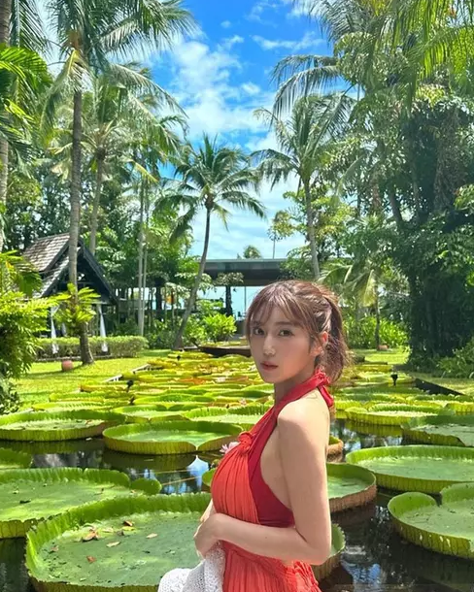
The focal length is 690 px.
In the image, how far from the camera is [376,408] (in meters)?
8.48

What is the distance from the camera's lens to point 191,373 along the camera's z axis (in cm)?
1428

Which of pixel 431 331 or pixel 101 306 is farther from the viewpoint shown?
pixel 101 306

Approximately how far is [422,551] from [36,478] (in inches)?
106

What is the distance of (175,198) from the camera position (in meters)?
28.4

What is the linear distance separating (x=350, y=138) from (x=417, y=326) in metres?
5.64

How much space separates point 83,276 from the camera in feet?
83.6

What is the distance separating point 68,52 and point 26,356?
1288 cm

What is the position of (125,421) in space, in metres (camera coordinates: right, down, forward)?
(-1.23, 1.39, 7.52)

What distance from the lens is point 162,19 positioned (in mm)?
13922

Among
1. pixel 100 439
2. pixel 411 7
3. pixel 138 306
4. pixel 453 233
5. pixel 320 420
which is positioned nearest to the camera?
pixel 320 420

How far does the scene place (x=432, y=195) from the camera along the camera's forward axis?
58.6ft

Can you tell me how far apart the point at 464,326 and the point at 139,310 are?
1566cm

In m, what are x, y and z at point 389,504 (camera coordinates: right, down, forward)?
(0.89, 1.21, 3.93)

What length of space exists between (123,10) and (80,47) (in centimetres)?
460

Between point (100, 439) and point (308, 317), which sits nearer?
point (308, 317)

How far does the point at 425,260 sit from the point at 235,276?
2134 centimetres

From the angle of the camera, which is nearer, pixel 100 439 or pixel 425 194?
pixel 100 439

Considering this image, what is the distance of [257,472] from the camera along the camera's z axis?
4.85 ft

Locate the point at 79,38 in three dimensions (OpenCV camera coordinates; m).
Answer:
(-4.34, -7.08, 19.23)

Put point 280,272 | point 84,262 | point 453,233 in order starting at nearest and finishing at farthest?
point 453,233, point 84,262, point 280,272

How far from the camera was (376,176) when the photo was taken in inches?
776

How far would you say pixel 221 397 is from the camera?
31.6 ft
